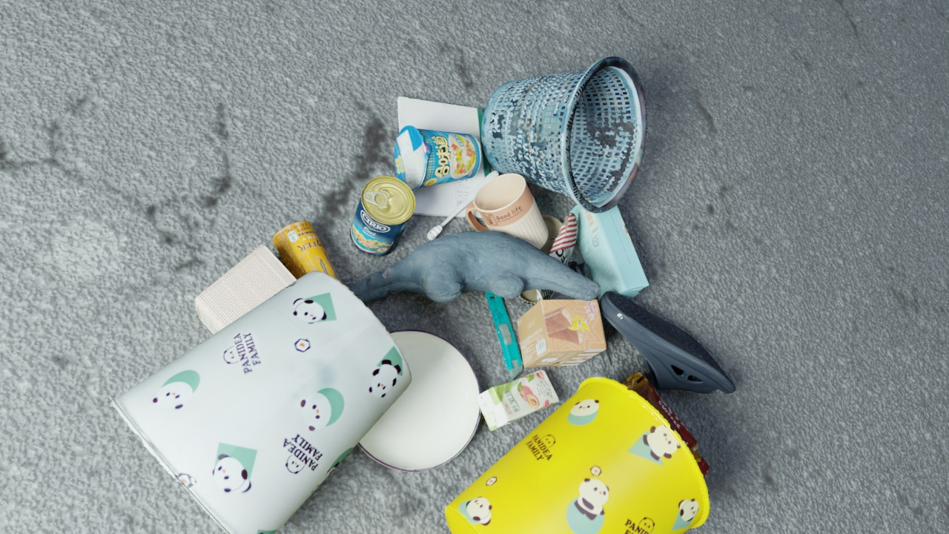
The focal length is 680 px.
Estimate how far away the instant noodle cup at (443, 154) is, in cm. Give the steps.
Edges: (393, 157), (483, 157)
True span ≈ 13.8 cm
Span in pixels = 483 − 393 = 90 px
Depth = focal length × true span ÷ span in pixels = 680 × 13.8 ÷ 90 = 104.3 cm
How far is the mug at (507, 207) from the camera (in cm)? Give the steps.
Edges: (467, 217), (543, 218)
True span ≈ 11.6 cm
Span in pixels = √((543 − 467)² + (218 − 217)²) = 76 px
Depth = focal length × true span ÷ span in pixels = 680 × 11.6 ÷ 76 = 103.8 cm
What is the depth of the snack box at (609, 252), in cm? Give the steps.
Edges: (575, 206), (636, 295)
True span ≈ 17.5 cm
Span in pixels = √((636 − 575)² + (295 − 206)²) = 108 px
Depth = focal length × true span ÷ span in pixels = 680 × 17.5 ÷ 108 = 110.2 cm
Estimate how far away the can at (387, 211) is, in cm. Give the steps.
Edges: (395, 177), (370, 254)
True span ≈ 11.5 cm
Span in pixels = √((395 − 370)² + (254 − 177)²) = 81 px
Depth = focal length × true span ÷ span in pixels = 680 × 11.5 ÷ 81 = 96.5 cm
